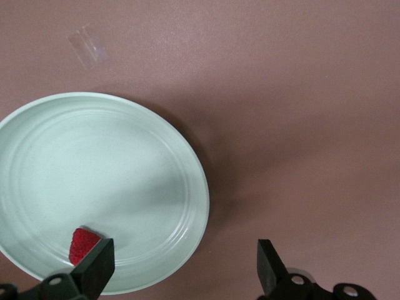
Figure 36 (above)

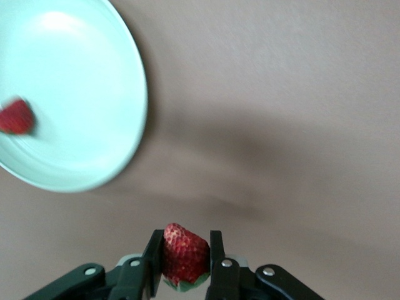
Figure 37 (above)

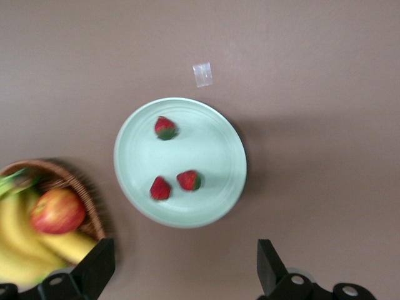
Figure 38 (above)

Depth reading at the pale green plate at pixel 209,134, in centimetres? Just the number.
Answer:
35.3
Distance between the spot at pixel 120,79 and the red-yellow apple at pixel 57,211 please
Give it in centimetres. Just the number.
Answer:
22.0
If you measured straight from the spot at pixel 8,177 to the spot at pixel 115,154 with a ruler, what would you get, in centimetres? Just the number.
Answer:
16.2
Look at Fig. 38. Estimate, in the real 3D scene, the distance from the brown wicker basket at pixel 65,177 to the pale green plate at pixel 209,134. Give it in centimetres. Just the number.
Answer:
23.9
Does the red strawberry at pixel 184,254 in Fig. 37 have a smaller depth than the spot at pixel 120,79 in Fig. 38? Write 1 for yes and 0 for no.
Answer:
1
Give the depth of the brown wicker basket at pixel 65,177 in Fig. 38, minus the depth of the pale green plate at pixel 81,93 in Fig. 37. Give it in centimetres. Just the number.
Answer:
14.9
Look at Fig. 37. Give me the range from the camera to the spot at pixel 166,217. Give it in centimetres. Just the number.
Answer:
25.9
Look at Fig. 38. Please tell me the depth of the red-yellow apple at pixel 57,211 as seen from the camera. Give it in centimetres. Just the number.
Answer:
36.1
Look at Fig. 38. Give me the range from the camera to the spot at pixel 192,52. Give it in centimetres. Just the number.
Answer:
33.2
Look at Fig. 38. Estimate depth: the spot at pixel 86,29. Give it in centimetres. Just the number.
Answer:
35.0
